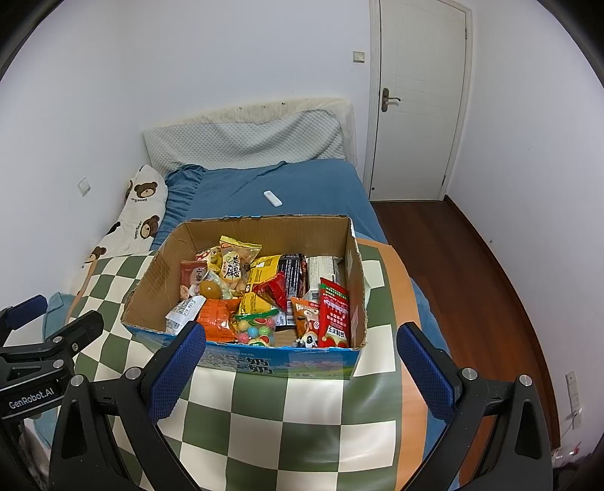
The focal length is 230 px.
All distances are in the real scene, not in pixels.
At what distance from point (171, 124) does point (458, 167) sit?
228.1 cm

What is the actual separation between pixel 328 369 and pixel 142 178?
57.68 inches

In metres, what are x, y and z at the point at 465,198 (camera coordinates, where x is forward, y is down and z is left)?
(1.612, -0.500, -1.430)

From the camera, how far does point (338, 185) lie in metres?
1.262

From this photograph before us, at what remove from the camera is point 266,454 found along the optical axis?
0.718 ft

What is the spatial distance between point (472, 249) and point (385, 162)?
0.994 meters

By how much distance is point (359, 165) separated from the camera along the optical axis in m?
1.648

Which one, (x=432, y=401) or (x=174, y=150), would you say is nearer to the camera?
(x=432, y=401)

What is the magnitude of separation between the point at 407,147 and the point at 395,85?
517 millimetres

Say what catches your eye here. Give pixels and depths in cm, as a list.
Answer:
- tall red packet [333, 317]: 31.6 cm

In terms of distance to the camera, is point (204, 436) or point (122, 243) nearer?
point (204, 436)

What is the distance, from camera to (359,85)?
120.0 cm

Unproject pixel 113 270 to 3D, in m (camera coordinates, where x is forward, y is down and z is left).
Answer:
(0.452, 0.038, 0.476)

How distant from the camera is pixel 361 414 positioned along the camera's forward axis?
245 mm

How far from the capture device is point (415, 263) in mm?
1440

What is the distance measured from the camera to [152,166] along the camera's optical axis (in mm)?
1368

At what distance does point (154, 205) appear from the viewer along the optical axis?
1.115m

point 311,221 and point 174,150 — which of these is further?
point 174,150
